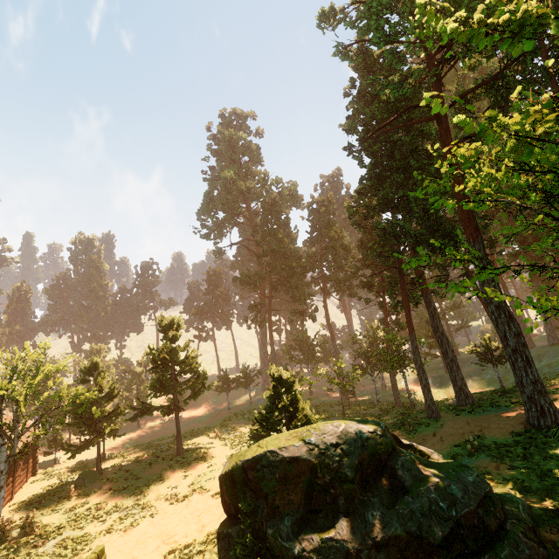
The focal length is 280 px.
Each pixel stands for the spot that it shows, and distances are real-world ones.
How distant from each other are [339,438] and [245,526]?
366 centimetres

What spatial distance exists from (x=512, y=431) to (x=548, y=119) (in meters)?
17.9

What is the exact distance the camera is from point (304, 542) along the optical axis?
6328 mm

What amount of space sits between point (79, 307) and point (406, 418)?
72.8 meters

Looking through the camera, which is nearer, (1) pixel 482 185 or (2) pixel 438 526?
(1) pixel 482 185

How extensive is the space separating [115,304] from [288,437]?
246 ft

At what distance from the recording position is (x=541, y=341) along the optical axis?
43.2 meters

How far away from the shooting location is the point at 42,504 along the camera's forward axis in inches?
723

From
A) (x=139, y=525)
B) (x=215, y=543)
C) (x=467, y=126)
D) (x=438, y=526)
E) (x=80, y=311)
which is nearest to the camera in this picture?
(x=467, y=126)

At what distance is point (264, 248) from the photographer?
38406 mm

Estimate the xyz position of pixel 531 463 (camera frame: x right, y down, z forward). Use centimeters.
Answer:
(1068, 779, 1184)

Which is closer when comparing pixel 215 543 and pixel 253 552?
pixel 253 552

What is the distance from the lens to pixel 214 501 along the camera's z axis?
1541 cm

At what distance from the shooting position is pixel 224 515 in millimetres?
13906

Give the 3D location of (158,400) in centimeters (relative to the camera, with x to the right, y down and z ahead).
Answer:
(-2267, 2267, 5238)

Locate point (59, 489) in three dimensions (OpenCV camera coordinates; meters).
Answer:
(-15.90, 15.21, 20.23)

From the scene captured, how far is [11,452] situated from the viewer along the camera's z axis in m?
15.3

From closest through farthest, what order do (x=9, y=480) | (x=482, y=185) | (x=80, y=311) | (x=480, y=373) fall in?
(x=482, y=185)
(x=9, y=480)
(x=480, y=373)
(x=80, y=311)

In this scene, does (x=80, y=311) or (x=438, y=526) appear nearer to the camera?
(x=438, y=526)

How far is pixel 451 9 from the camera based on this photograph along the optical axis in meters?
3.27

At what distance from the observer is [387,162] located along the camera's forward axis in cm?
2325

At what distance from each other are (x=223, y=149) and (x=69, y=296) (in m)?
54.3

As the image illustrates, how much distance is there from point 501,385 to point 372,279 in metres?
16.1
